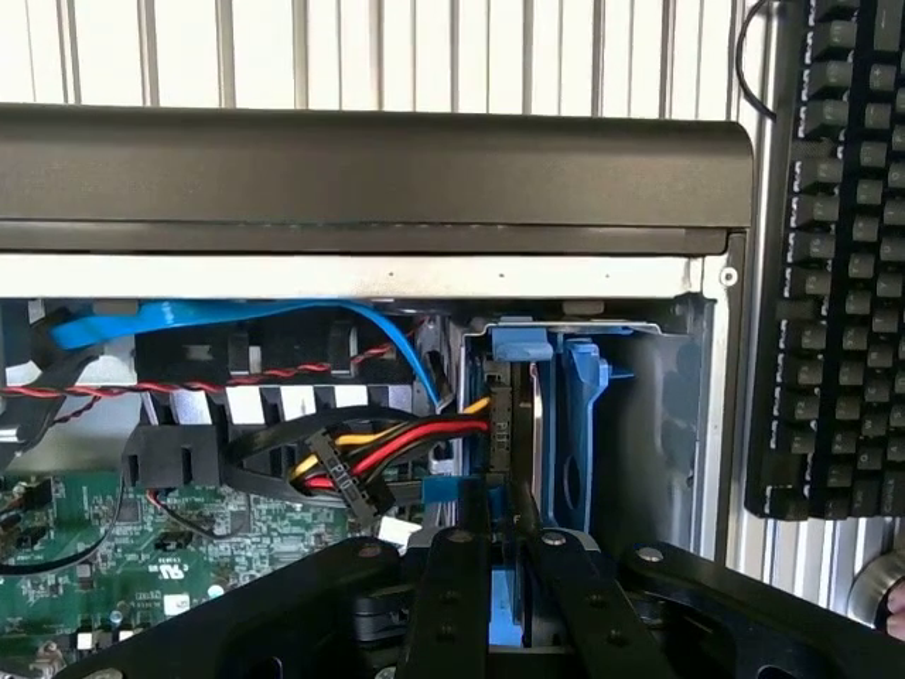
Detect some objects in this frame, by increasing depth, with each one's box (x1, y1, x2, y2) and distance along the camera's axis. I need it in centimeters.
- silver metal round object: [636, 547, 663, 563]; 10.5 cm
- silver metal round object: [542, 532, 566, 546]; 11.0 cm
- blue flat cable: [51, 300, 440, 407]; 14.6 cm
- silver metal round object: [718, 267, 738, 287]; 14.9 cm
- green circuit board: [0, 474, 354, 668]; 30.1 cm
- black keyboard: [745, 0, 905, 521]; 30.4 cm
- silver metal round object: [846, 550, 905, 628]; 35.1 cm

